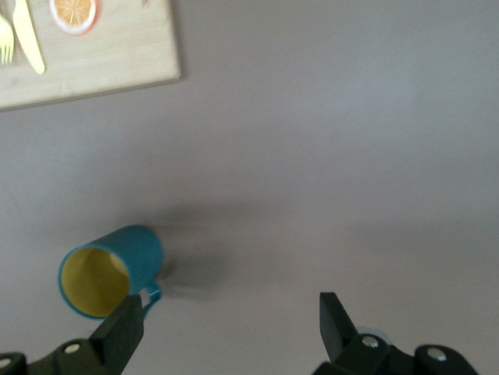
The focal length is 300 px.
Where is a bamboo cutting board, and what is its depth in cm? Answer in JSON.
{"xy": [129, 50], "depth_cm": 35.8}
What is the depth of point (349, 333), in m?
0.113
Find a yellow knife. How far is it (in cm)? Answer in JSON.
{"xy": [21, 19], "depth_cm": 36.0}
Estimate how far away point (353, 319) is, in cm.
38.5
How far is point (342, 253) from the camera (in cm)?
37.8
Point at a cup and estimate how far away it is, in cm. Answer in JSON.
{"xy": [110, 269], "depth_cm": 38.0}
